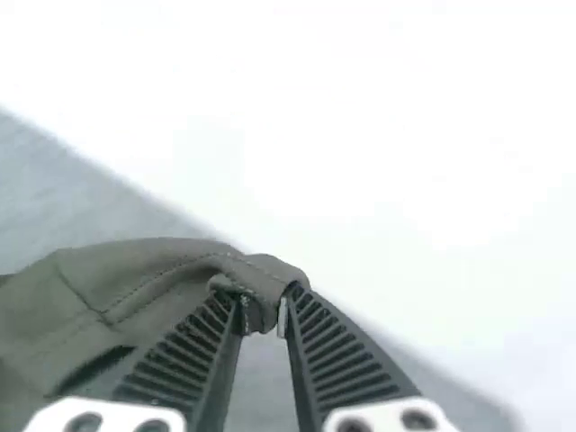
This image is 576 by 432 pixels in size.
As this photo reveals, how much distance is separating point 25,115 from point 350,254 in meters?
0.485

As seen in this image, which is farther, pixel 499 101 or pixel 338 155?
pixel 338 155

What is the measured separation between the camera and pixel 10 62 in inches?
20.54

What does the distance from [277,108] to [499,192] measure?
276 mm

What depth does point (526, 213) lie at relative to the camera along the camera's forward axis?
47.3cm

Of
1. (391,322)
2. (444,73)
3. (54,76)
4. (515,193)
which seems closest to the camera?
(444,73)

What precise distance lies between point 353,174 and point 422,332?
0.272m

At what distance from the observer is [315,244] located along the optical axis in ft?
1.859

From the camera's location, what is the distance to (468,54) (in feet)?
1.322

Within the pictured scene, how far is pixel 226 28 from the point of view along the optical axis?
1.457ft

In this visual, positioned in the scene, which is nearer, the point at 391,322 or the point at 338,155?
the point at 338,155

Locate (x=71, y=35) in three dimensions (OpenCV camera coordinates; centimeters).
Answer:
(-26.9, -21.6, 48.5)

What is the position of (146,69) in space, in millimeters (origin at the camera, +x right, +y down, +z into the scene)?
(-181, -177, 490)

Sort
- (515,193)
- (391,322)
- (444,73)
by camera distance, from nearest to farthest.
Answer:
(444,73) → (515,193) → (391,322)

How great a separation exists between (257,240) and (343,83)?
0.252 meters

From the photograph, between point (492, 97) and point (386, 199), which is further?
point (386, 199)

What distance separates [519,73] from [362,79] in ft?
0.505

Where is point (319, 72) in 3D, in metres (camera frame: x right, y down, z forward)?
(0.025, -0.159, 0.448)

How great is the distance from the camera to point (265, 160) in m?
0.524

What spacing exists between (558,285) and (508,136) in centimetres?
21.3

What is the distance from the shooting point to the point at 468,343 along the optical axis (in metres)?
0.598

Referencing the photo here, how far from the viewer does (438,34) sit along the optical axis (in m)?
0.400

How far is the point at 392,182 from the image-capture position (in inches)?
19.65
